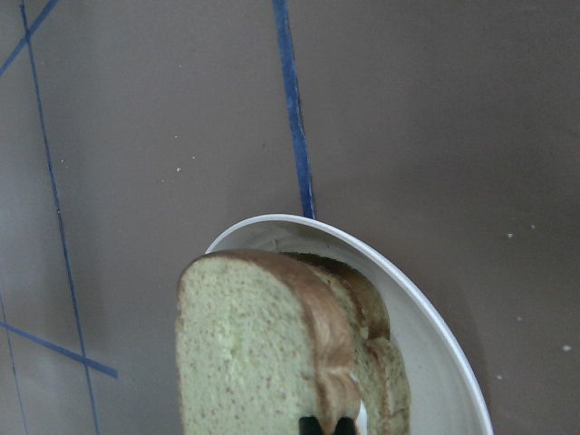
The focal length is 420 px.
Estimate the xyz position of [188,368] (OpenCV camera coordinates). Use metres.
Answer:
(-0.044, 0.064, 0.177)

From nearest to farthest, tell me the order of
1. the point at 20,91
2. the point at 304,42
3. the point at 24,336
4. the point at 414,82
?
the point at 414,82 < the point at 304,42 < the point at 20,91 < the point at 24,336

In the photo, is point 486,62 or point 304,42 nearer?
point 486,62

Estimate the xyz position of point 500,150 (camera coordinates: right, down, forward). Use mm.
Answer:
(82, -26, 164)

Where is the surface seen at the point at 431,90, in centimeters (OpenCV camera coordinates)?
(6.0, -5.4, 17.9)

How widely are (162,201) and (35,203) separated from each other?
32.2 cm

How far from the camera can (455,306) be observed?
0.607 ft

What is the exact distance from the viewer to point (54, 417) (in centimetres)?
64.9

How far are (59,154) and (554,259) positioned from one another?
49.2cm

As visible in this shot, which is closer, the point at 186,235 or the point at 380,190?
the point at 380,190

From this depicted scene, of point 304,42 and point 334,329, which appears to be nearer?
point 334,329

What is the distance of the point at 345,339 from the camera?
148 millimetres

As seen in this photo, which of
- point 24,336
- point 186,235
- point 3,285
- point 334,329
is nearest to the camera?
point 334,329

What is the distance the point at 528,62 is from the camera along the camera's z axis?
153 mm

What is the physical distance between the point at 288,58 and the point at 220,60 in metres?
0.059

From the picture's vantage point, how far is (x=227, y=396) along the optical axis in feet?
0.534

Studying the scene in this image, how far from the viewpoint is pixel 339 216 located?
0.725 ft

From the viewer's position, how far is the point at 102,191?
0.414m

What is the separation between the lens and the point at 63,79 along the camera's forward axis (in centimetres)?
43.9

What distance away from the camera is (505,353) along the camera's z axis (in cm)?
17.3

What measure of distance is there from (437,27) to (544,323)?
12.6cm

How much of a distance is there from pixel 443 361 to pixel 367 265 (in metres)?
0.052

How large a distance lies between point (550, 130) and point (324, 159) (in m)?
0.104
